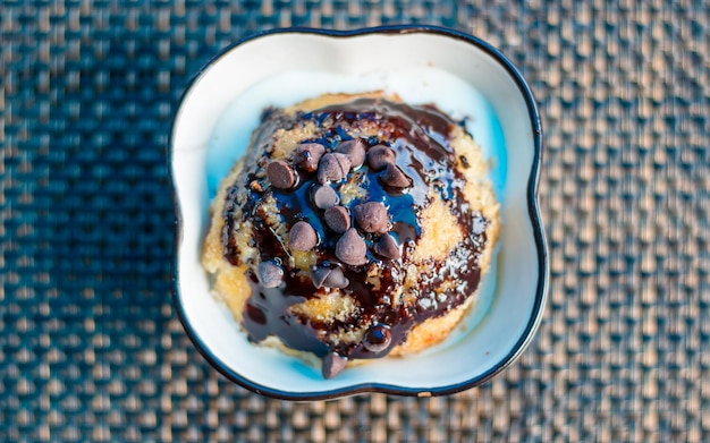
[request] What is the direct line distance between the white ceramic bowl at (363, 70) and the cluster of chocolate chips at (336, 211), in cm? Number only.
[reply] 7
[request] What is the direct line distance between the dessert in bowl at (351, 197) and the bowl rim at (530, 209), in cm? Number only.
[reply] 6
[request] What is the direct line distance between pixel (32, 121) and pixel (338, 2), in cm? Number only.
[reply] 12
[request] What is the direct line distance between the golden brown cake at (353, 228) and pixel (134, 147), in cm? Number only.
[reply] 11
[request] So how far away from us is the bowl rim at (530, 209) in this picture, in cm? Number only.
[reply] 30
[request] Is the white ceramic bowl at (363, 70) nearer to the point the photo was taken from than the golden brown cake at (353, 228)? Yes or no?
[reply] no
